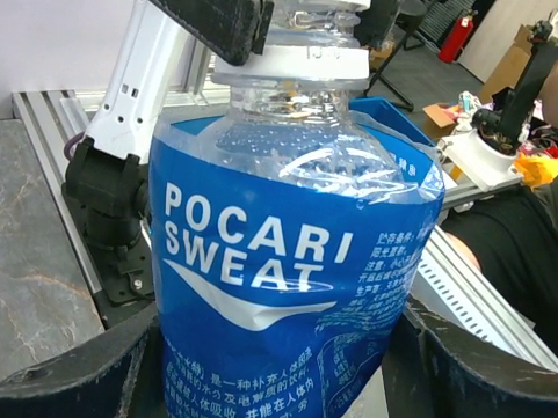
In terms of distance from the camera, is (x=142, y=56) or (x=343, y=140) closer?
(x=343, y=140)

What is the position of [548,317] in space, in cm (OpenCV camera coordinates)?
(54.8, 22.2, 89.3)

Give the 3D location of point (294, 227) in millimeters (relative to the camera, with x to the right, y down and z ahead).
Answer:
(2, 3, 74)

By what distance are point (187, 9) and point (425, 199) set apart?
5.8 cm

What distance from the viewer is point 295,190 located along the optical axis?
0.236 feet

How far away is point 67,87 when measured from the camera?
29.56 inches

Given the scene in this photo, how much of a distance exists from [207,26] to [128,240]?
50.3cm

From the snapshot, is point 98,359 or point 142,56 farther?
point 142,56

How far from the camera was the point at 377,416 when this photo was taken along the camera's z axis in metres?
0.527

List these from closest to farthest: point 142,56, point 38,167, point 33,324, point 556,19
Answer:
point 142,56
point 33,324
point 38,167
point 556,19

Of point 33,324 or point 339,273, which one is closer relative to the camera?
point 339,273

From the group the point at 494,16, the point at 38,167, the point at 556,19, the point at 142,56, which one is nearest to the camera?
the point at 142,56

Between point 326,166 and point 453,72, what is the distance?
4.120 m

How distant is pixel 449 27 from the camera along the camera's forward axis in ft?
12.814

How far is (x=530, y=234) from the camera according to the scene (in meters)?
0.920

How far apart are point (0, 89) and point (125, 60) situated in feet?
1.200

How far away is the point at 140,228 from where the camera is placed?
577mm

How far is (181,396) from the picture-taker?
0.093m

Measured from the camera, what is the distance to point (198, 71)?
2.749 feet

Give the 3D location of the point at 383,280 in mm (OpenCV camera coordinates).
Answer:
(20, 14, 84)

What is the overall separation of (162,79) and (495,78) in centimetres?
341.7

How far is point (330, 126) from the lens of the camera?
0.288 ft

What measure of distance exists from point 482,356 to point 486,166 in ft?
3.125
